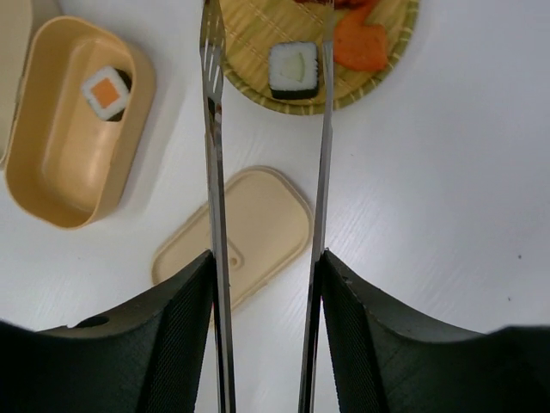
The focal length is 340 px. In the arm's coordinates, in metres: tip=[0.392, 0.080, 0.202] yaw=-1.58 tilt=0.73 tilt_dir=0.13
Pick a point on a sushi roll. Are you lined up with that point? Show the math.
Sushi roll: at (295, 59)
Where the gripper would land if it went straight down: (292, 202)
Gap right in the picture ≈ 0.003 m
Gap up in the picture ≈ 0.121 m
Picture right, in the arm's axes = (cos(yaw), sin(yaw)) = (cos(-1.58), sin(-1.58)) = (-0.009, -1.000)
Picture up, in the arm's axes = (-sin(yaw), cos(yaw)) = (1.000, -0.009)
Move = gap right × picture right + gap up × picture up = 0.003 × (-0.009, -1.000) + 0.121 × (1.000, -0.009) = (0.121, -0.004) m
Goal = tip + move = (0.392, 0.080) + (0.121, -0.004) = (0.513, 0.076) m
Distance to move = √(0.121² + (-0.004)²) = 0.121 m
Lined up (within 0.02 m)? 0.121 ≥ 0.02, so no
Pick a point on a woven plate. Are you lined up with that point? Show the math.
Woven plate: at (259, 25)
Where the gripper would land if it went straight down: (292, 202)
Gap right in the picture ≈ -0.030 m
Gap up in the picture ≈ 0.157 m
Picture right, in the arm's axes = (cos(yaw), sin(yaw)) = (cos(-1.58), sin(-1.58)) = (-0.009, -1.000)
Picture up, in the arm's axes = (-sin(yaw), cos(yaw)) = (1.000, -0.009)
Move = gap right × picture right + gap up × picture up = -0.030 × (-0.009, -1.000) + 0.157 × (1.000, -0.009) = (0.157, 0.029) m
Goal = tip + move = (0.392, 0.080) + (0.157, 0.029) = (0.549, 0.109) m
Distance to move = √(0.157² + 0.029²) = 0.160 m
Lined up (within 0.02 m)? 0.160 ≥ 0.02, so no
